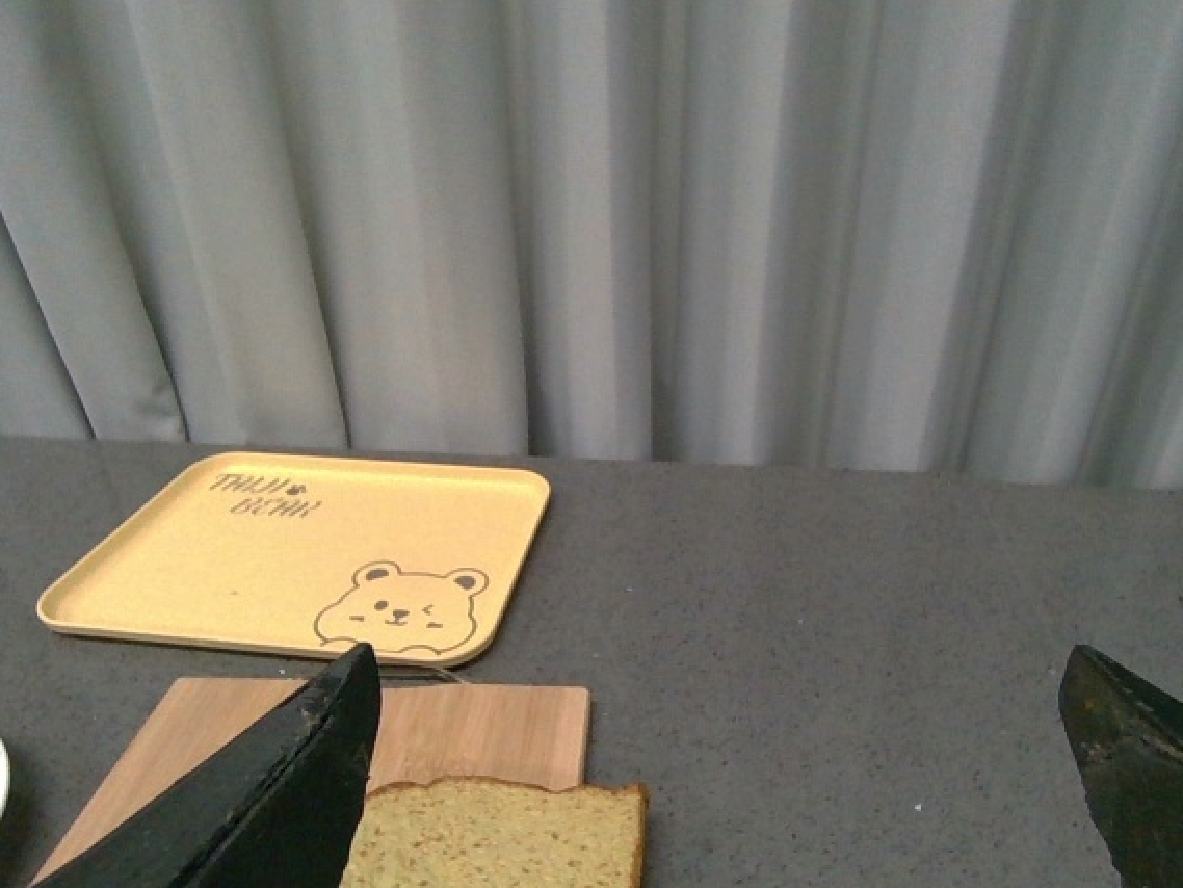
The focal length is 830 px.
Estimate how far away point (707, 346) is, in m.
0.703
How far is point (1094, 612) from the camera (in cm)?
54.8
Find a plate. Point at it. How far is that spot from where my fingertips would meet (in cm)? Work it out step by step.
Where the fingertips would meet: at (700, 666), depth: about 10.0 cm
Plate: at (267, 552), depth: about 59.9 cm
Ahead = object depth - fingertip depth = 59.9 - 10.0 = 49.9 cm
Right of the fingertips: about -27.5 cm
Down from the fingertips: about 2.9 cm
Total distance = sqrt(ahead^2 + right^2 + down^2) = sqrt(49.9^2 + (-27.5)^2 + 2.9^2) = 57.0 cm
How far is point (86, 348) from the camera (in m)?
0.683
